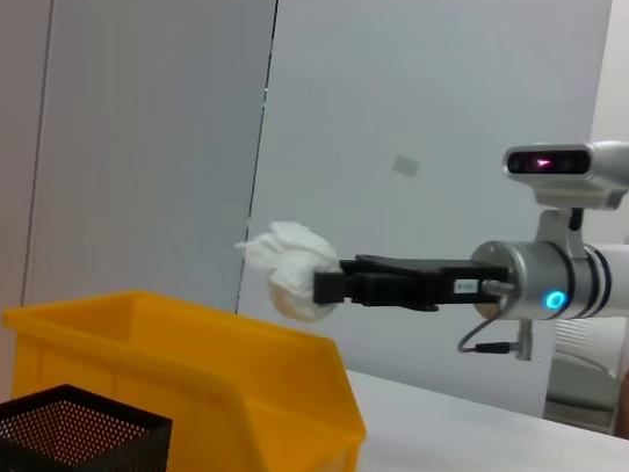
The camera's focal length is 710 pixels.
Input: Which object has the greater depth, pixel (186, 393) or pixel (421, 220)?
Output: Pixel (421, 220).
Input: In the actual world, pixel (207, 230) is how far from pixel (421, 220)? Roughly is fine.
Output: 27 centimetres.
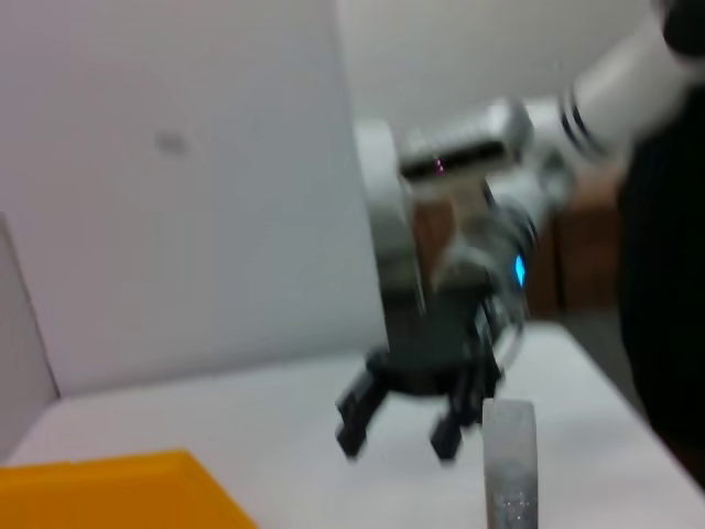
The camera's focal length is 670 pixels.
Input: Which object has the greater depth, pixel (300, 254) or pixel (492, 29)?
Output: Pixel (492, 29).
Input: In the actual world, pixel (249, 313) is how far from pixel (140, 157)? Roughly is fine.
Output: 22 centimetres.
